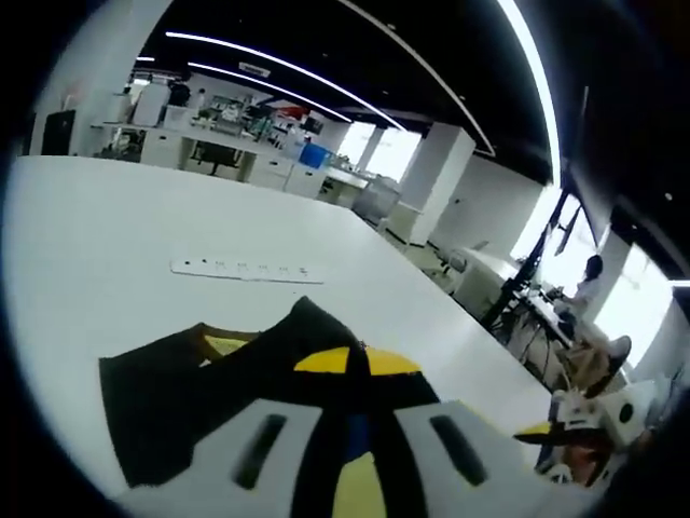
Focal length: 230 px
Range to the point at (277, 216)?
Around 66.3cm
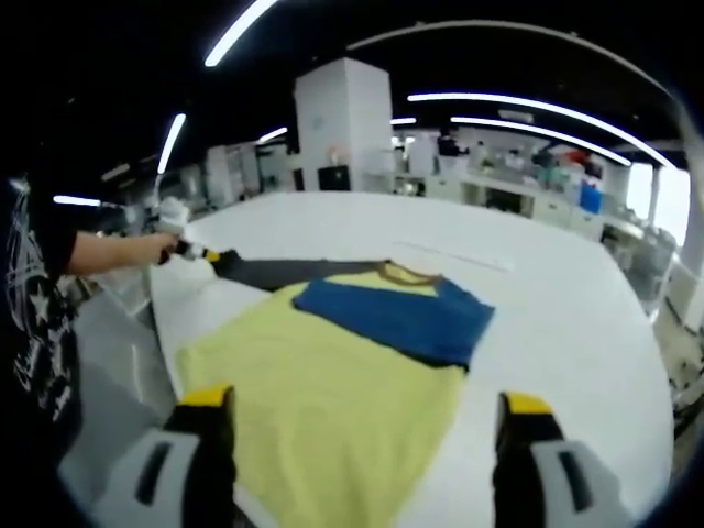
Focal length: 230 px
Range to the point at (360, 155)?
Around 264.9cm
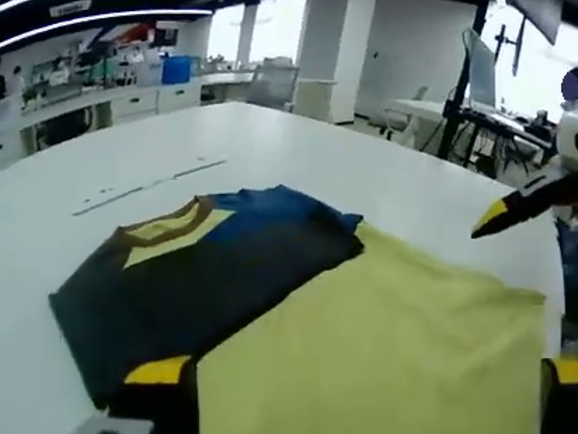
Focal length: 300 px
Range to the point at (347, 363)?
Around 19.1cm
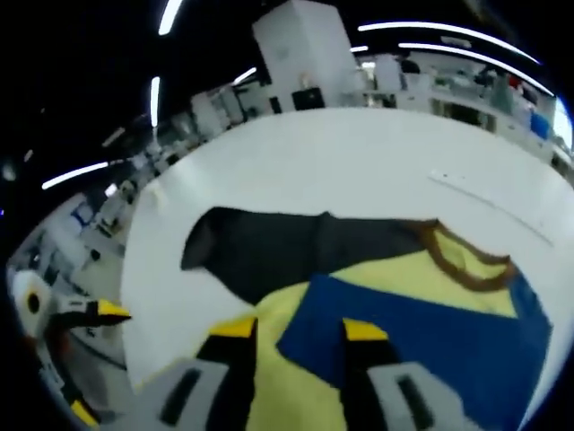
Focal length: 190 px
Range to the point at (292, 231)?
Around 25.0cm
